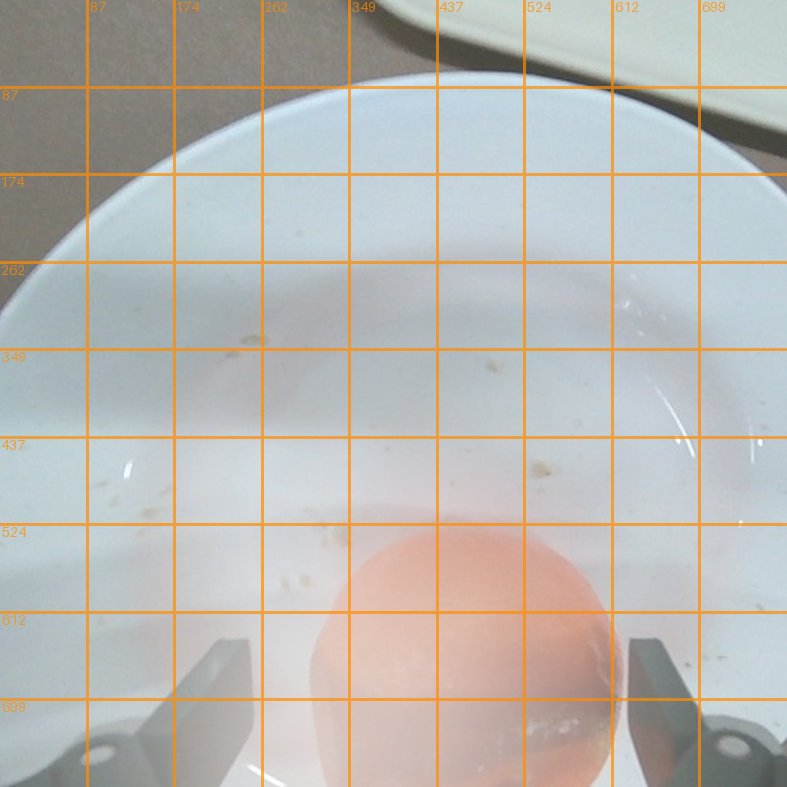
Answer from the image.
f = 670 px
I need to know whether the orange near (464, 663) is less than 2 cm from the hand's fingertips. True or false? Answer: False.
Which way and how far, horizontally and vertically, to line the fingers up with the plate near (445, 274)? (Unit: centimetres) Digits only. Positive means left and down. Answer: (-0.1, -9.3)
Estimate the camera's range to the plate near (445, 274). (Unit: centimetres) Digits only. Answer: 15.7
